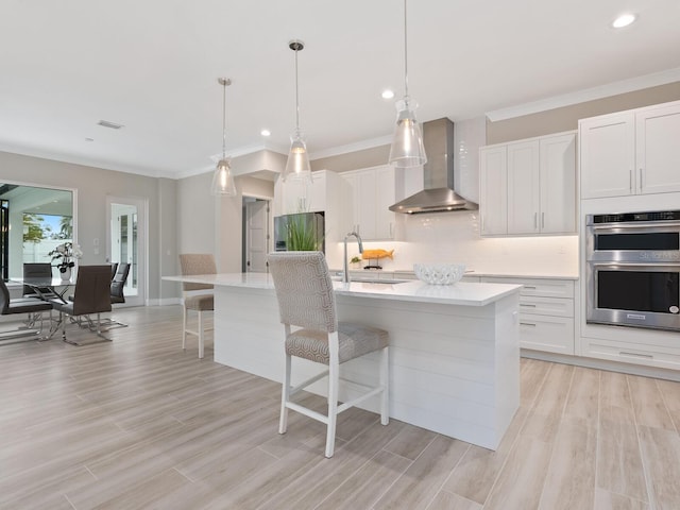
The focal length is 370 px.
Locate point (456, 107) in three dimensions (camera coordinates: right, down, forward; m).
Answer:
(1.35, -1.71, 4.28)

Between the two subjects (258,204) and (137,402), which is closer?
(137,402)

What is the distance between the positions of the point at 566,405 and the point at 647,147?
90.5 inches

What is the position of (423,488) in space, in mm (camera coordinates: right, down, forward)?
(377, 1055, 1666)

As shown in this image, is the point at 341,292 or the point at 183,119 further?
the point at 183,119

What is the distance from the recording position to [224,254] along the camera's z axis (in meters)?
6.32

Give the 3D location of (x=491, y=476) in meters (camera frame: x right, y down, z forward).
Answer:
(0.72, 1.05, 1.74)

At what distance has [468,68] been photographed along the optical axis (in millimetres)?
3373

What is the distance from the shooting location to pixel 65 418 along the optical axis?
7.82 feet

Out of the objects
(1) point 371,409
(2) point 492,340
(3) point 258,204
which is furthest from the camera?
(3) point 258,204

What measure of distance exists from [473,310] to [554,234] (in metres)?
2.36

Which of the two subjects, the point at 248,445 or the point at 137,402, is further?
the point at 137,402

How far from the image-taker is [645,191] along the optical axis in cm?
314

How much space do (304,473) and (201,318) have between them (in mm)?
2379

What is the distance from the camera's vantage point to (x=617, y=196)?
326 centimetres

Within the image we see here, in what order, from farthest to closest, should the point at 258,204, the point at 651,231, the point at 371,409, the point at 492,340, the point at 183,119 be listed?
1. the point at 258,204
2. the point at 183,119
3. the point at 651,231
4. the point at 371,409
5. the point at 492,340

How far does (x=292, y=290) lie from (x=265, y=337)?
4.02 feet

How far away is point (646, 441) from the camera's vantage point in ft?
6.77

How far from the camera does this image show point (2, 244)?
18.9ft

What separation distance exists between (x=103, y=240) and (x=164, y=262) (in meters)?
1.17

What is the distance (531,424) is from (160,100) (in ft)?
14.9

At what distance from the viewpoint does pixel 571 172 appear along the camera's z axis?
3.69 m

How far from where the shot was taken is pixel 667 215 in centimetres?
303
